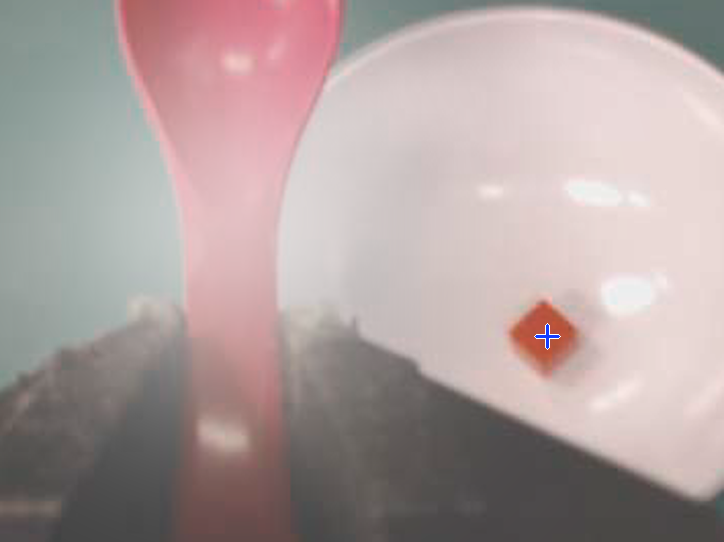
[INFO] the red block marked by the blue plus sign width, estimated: 0.7 inches
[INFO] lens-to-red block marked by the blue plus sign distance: 15.3 inches
